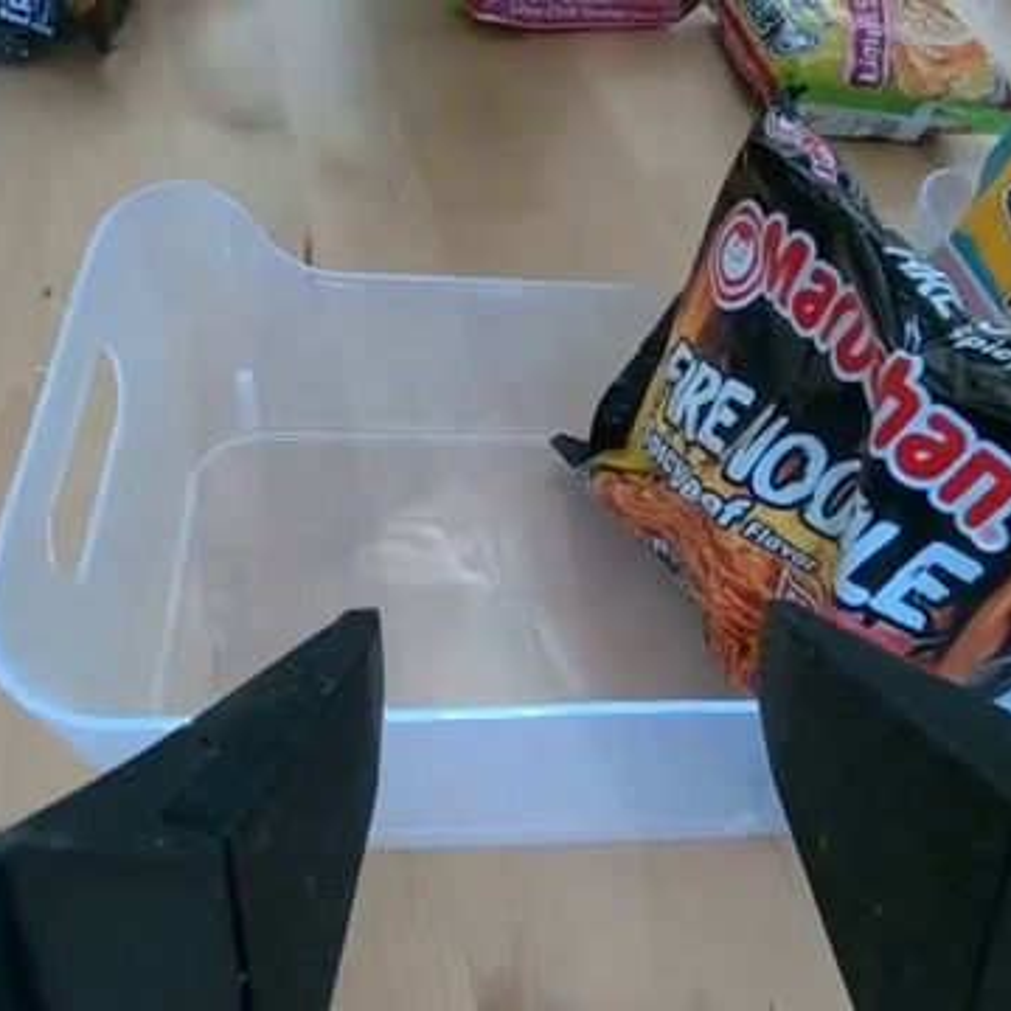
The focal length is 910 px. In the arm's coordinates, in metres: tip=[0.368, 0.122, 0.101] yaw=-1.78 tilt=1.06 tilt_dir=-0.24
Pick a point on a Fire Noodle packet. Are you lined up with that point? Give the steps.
Fire Noodle packet: at (900, 506)
Going straight down, the gripper lands at: (501, 920)
Gap right in the picture ~ 0.065 m
Gap up in the picture ~ 0.045 m
Picture right, in the arm's axes = (cos(yaw), sin(yaw)) = (cos(-1.78), sin(-1.78)) = (-0.208, -0.978)
Picture up, in the arm's axes = (-sin(yaw), cos(yaw)) = (0.978, -0.208)
Move = gap right * picture right + gap up * picture up = 0.065 * (-0.208, -0.978) + 0.045 * (0.978, -0.208) = (0.030, -0.073) m
Goal = tip + move = (0.368, 0.122) + (0.030, -0.073) = (0.398, 0.049) m
Distance to move = sqrt(0.030**2 + (-0.073)**2) = 0.079 m
Lined up (within 0.02 m)? 0.079 >= 0.02, so no
